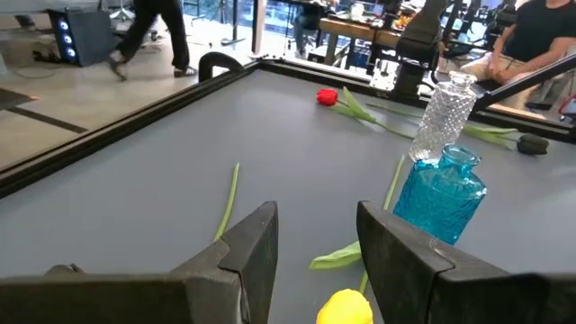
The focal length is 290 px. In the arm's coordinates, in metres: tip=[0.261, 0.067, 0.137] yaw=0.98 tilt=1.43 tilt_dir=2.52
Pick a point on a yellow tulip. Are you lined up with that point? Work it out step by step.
Yellow tulip: pixel (346, 309)
Where the gripper would land if it went straight down: below the image
Gap right in the image: about 0.046 m
Gap up in the image: about 0.041 m
Image right, in the arm's axes = (cos(yaw), sin(yaw)) = (cos(0.98), sin(0.98)) = (0.557, 0.830)
Image up, in the arm's axes = (-sin(yaw), cos(yaw)) = (-0.830, 0.557)
Move = gap right * image right + gap up * image up = 0.046 * (0.557, 0.830) + 0.041 * (-0.830, 0.557) = (-0.008, 0.061) m
Goal = tip + move = (0.261, 0.067) + (-0.008, 0.061) = (0.253, 0.128) m
Distance to move = sqrt((-0.008)^2 + 0.061^2) = 0.062 m
Lined up (within 0.02 m)? 0.062 >= 0.02, so no
